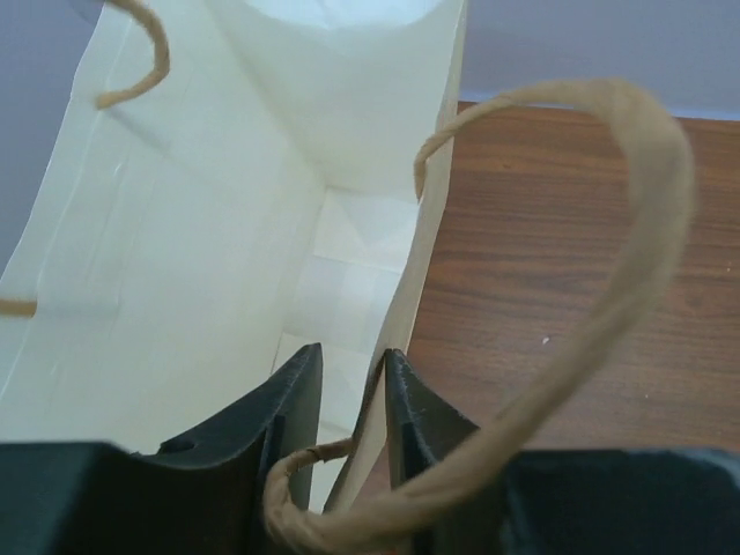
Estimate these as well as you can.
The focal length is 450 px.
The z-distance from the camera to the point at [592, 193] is 39 cm.
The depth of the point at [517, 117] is 41 cm.
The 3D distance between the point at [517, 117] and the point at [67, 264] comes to 37 cm.
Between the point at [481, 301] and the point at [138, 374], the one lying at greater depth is the point at [481, 301].
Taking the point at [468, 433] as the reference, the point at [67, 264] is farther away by 8 cm.
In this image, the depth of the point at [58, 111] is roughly 37 cm.
